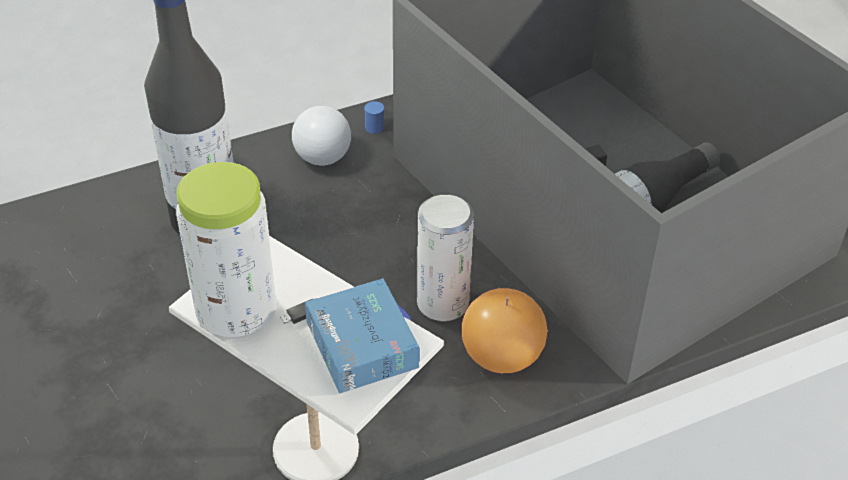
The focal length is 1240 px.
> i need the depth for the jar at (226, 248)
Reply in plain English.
Maybe 0.92 m.
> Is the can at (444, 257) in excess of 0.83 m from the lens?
Yep
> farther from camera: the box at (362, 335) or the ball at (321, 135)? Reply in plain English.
That would be the ball.
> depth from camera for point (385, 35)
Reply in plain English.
It's about 3.04 m away.
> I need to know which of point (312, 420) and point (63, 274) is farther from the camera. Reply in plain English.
It would be point (63, 274).
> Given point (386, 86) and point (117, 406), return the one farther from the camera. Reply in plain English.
The farther one is point (386, 86).
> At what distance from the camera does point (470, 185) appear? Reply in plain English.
The camera is 1.30 m from point (470, 185).
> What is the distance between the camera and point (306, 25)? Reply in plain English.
Roughly 3.07 m.
